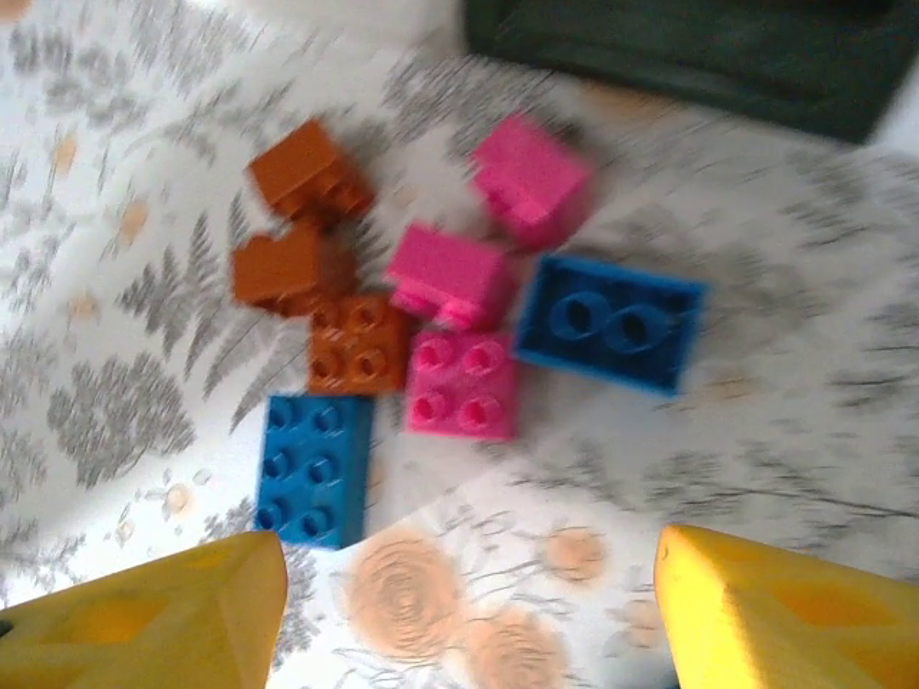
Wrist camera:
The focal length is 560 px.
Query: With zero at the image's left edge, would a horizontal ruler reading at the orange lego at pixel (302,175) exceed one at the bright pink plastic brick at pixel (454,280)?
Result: no
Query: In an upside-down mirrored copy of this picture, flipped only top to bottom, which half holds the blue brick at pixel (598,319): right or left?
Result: right
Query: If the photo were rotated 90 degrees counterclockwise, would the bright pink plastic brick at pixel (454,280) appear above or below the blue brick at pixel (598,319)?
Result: below
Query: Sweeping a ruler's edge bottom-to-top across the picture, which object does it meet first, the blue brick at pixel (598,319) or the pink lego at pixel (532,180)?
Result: the blue brick
